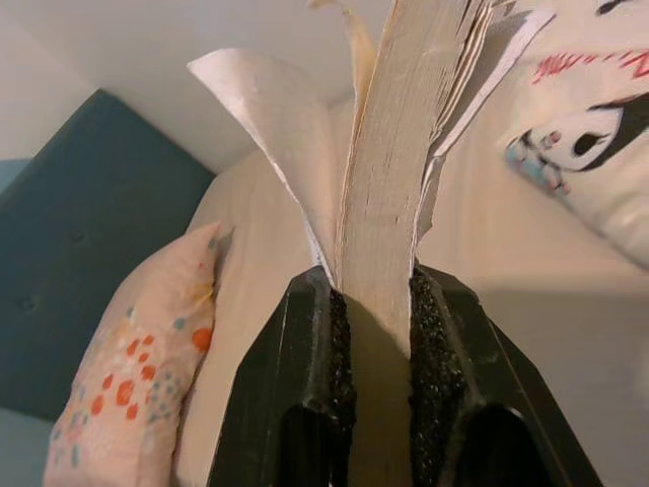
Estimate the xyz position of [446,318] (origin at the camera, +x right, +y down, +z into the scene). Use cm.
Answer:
(2.0, 1.3, 6.9)

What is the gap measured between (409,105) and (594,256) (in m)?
0.355

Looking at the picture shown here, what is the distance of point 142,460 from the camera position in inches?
27.79

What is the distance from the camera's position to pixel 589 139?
0.317 m

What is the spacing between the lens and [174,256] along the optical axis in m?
0.956

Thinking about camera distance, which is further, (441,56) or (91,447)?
(91,447)

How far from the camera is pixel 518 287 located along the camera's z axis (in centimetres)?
41.1

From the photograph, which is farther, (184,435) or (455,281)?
(184,435)

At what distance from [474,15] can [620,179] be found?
0.278m

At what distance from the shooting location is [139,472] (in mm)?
696

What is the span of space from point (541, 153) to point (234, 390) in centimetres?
37.4

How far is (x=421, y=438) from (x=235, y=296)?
33.53 inches

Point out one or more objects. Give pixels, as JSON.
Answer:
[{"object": "dark headboard", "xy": [92, 255]}]

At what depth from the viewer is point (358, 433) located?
2.93 inches

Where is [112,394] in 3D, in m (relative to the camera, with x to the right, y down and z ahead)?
(-0.400, 0.288, 0.774)

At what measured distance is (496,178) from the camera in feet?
1.669

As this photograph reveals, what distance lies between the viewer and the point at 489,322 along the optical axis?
0.069 metres

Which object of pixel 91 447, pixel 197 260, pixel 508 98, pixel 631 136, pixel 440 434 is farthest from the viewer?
pixel 197 260
